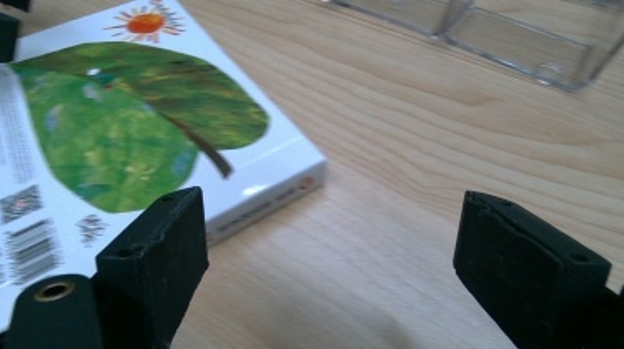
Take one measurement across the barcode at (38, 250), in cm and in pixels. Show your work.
Actual span ≈ 1.6 cm
Edges: (10, 258), (55, 246)
Span in pixels = √((55 - 10)² + (258 - 246)²) = 47 px
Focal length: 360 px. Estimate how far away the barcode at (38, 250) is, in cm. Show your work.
Depth = focal length × actual span / span in pixels = 360 × 1.6 / 47 = 12.3 cm
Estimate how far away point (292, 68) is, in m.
0.21
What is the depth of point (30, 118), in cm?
16.8
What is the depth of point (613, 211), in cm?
14.8
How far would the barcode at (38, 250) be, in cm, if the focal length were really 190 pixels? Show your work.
Depth = focal length × actual span / span in pixels = 190 × 1.6 / 47 = 6.5 cm
